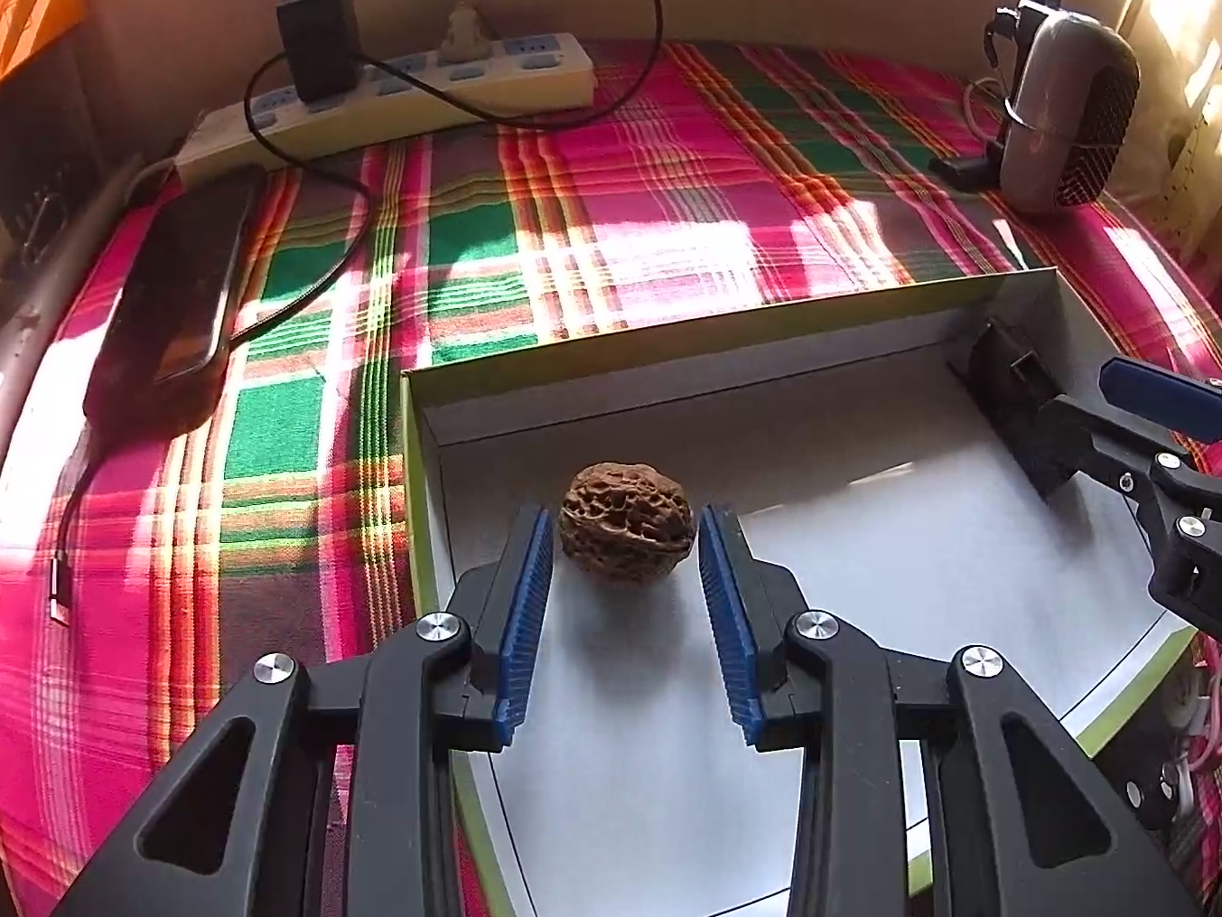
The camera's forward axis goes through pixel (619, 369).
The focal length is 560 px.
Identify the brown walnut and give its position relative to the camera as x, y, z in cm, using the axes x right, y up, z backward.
(0.0, -3.1, -12.1)
